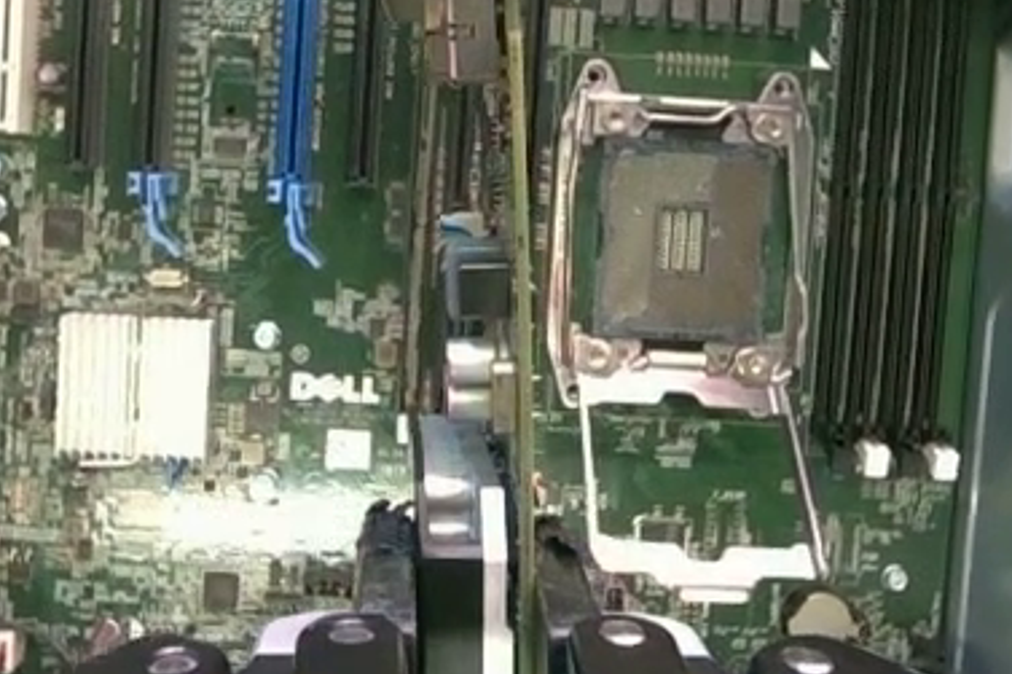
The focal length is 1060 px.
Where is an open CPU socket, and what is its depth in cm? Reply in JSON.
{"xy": [685, 229], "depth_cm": 31.4}
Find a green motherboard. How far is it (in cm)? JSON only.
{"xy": [181, 511], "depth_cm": 31.6}
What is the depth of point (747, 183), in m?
0.314
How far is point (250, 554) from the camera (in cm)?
31.8
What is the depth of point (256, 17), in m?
0.310
